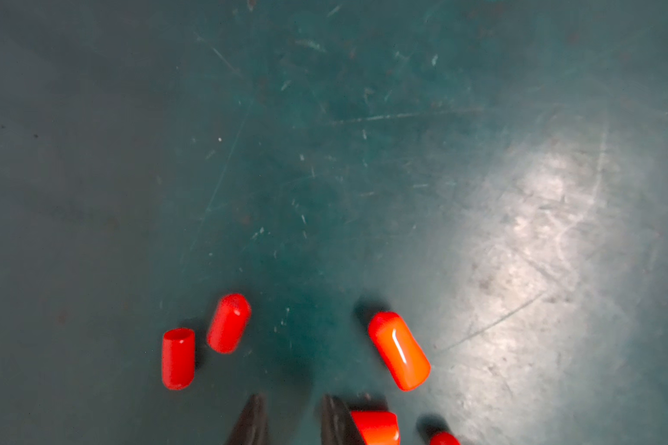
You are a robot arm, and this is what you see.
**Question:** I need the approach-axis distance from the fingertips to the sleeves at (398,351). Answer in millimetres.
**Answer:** Approx. 5mm

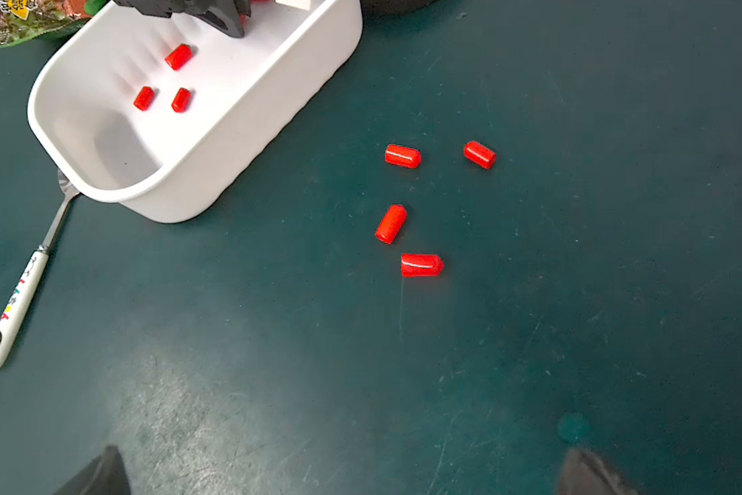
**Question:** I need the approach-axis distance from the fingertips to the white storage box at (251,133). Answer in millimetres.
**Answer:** Approx. 244mm

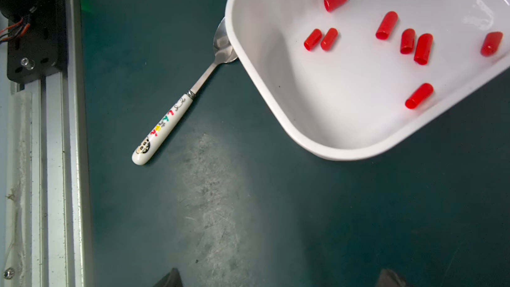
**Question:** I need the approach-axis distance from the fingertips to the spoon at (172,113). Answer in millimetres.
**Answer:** Approx. 155mm

